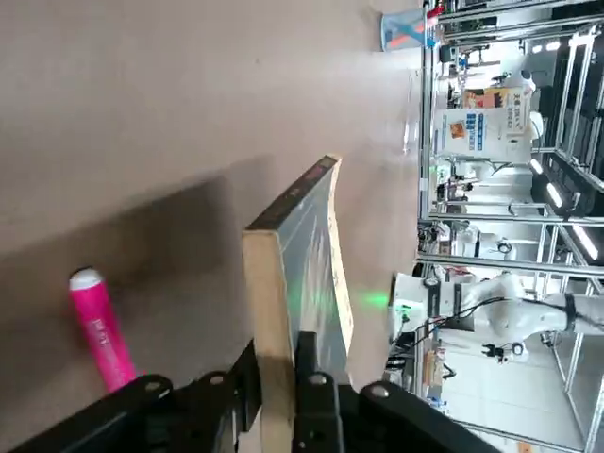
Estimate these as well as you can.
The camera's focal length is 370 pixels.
> Checking: how far is the table at pixel (142, 124) from my camera right now?
Options: 10.4 cm | 22.6 cm | 49.4 cm
22.6 cm
> I'd like the distance from the camera to the point at (380, 386).
Options: 10.6 cm | 31.4 cm | 18.3 cm
10.6 cm
> Quick check: how far is the table at pixel (142, 124) from the point at (464, 290)?
Options: 171.1 cm | 72.3 cm | 111.2 cm
111.2 cm
> Say the depth of the point at (282, 167).
Options: 40.7 cm | 27.7 cm
40.7 cm
> For this image, is the camera closer to the point at (13, 115) or not, when compared with the point at (464, 290)?
Options: No | Yes
Yes
> Give me the depth of the point at (381, 310).
Options: 61.2 cm | 104.0 cm
104.0 cm
> So how far away from us is the point at (265, 279) in this picture?
Options: 12.2 cm | 22.2 cm
12.2 cm
> Depth to the point at (235, 423), please.
Options: 5.1 cm | 24.3 cm | 53.4 cm | 11.1 cm
11.1 cm
